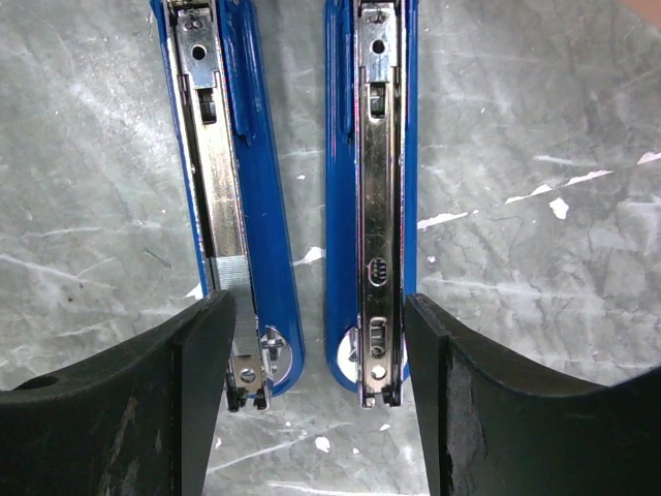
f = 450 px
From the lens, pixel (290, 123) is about 16.6 cm away.
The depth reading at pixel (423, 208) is 17.4 cm.
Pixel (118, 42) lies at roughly 15.9 cm from the camera.
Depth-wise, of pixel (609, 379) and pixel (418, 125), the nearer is pixel (418, 125).
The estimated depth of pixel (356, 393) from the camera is 17.8 cm.
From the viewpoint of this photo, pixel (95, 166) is 16.9 cm away.
